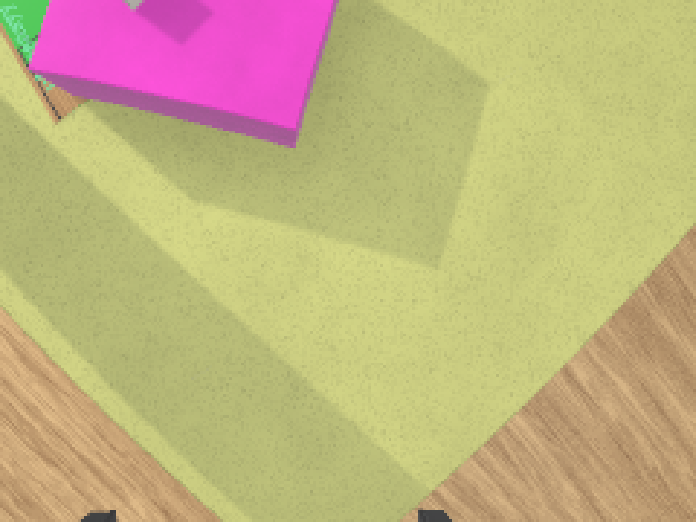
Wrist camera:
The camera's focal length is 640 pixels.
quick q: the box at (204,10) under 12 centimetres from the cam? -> No.
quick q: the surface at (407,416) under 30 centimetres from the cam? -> No.
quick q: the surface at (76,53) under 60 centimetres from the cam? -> Yes.
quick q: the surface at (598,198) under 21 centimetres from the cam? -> No.
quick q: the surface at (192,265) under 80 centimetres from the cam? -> Yes.
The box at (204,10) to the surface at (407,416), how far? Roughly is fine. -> 26 centimetres.
